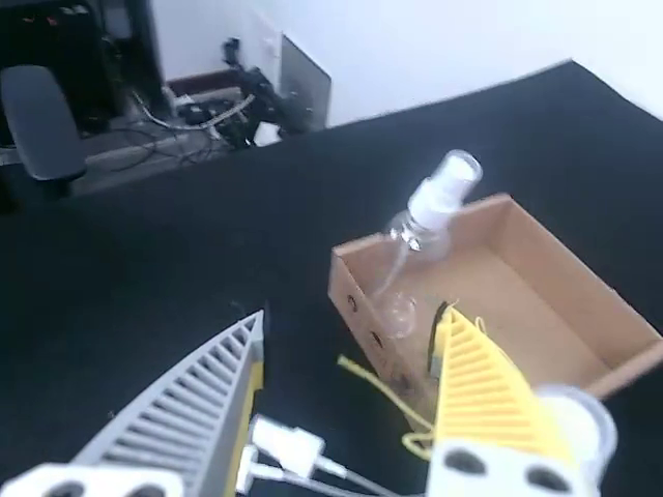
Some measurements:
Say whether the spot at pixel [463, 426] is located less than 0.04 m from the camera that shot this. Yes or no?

No

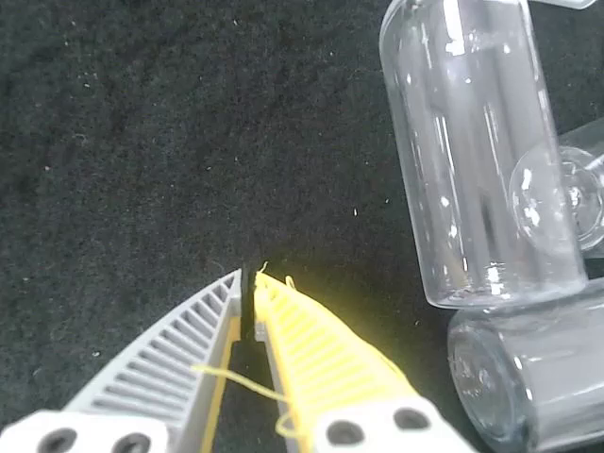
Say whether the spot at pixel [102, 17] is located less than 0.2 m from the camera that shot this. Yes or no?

Yes

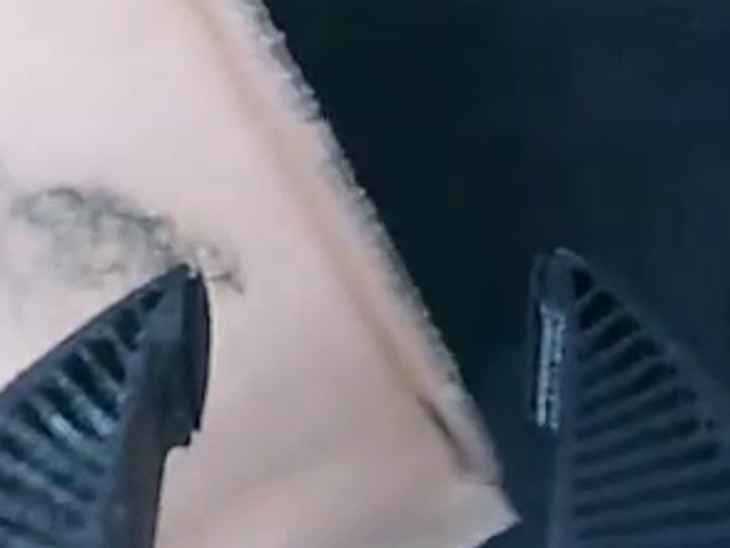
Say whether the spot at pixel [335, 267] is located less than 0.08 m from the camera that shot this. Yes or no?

No

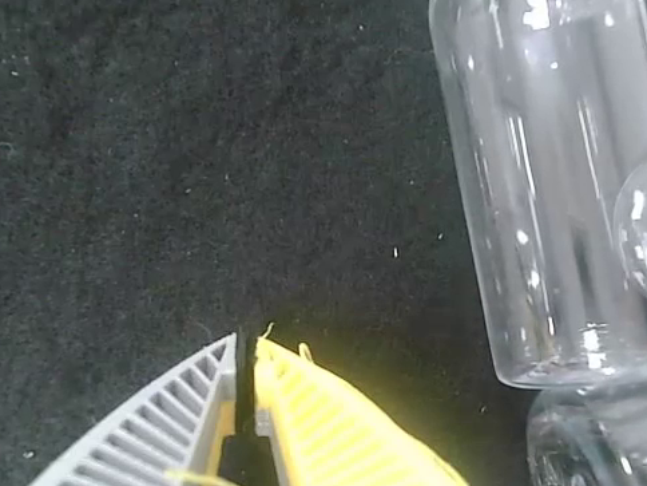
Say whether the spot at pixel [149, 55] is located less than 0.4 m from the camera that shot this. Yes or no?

Yes

